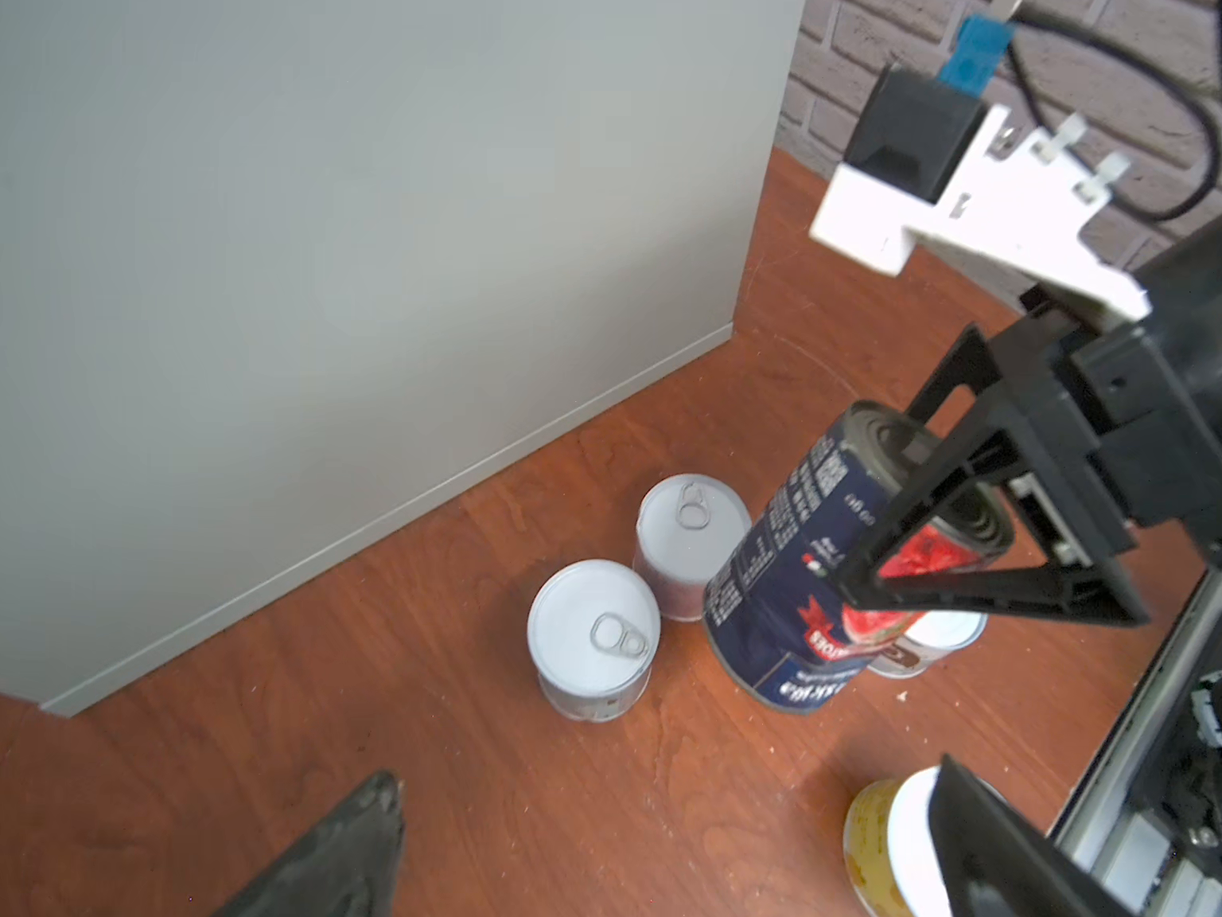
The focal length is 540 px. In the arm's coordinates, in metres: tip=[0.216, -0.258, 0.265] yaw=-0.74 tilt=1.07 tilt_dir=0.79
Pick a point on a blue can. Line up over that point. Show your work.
Blue can: pixel (790, 640)
Spot straight below the gripper: (626, 859)
Error right in the image ≈ 0.057 m
Error up in the image ≈ 0.062 m
Image right, in the arm's axes = (cos(yaw), sin(yaw)) = (cos(-0.74), sin(-0.74)) = (0.738, -0.674)
Image up, in the arm's axes = (-sin(yaw), cos(yaw)) = (0.674, 0.738)
Move = error right * image right + error up * image up = 0.057 * (0.738, -0.674) + 0.062 * (0.674, 0.738) = (0.084, 0.007) m
New position = tip + move = (0.216, -0.258) + (0.084, 0.007) = (0.300, -0.251) m
Distance to move = sqrt(0.084^2 + 0.007^2) = 0.084 m
Lined up before the move (within 0.02 m)? 0.084 >= 0.02, so no
